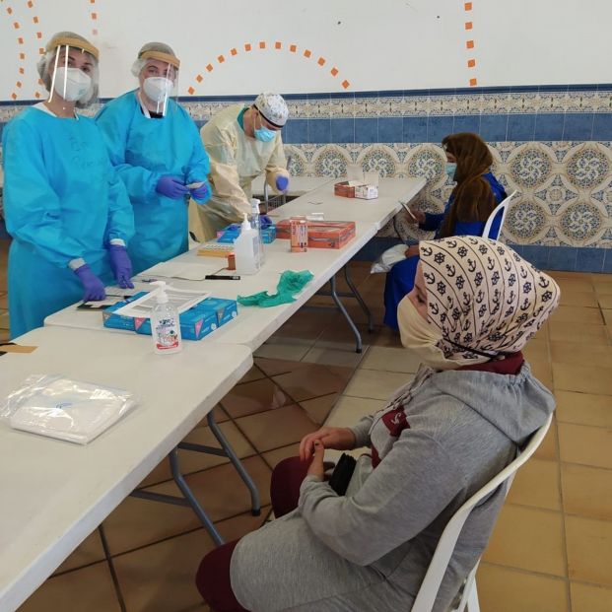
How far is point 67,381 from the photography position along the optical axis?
52.0 inches

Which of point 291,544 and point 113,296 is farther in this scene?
point 113,296

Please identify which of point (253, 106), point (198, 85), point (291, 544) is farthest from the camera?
point (198, 85)

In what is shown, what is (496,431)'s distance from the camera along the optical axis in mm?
972

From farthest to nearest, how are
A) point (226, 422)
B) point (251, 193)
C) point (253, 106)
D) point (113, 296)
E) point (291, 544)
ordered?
point (251, 193) > point (253, 106) > point (226, 422) > point (113, 296) > point (291, 544)

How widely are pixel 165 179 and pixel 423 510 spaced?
6.62 ft

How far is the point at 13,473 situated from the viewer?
104 centimetres

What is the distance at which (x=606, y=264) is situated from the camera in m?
4.30

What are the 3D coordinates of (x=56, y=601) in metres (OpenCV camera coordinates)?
(-0.71, 0.85, 1.70)

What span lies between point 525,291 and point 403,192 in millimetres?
2884

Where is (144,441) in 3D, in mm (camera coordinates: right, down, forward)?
(-308, 257, 1132)

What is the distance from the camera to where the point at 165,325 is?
57.8 inches

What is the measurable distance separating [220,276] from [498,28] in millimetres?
3003

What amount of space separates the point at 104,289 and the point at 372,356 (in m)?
1.63

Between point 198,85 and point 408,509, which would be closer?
point 408,509

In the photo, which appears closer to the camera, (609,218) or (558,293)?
(558,293)

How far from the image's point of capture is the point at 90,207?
7.00 feet

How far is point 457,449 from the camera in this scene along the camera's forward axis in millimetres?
934

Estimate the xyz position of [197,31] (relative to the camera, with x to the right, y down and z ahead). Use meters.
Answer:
(-0.86, -2.17, 4.70)

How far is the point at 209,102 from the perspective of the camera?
16.1ft

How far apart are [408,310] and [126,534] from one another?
53.4 inches

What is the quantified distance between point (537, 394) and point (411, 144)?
370 cm

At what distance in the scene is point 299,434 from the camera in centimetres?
250
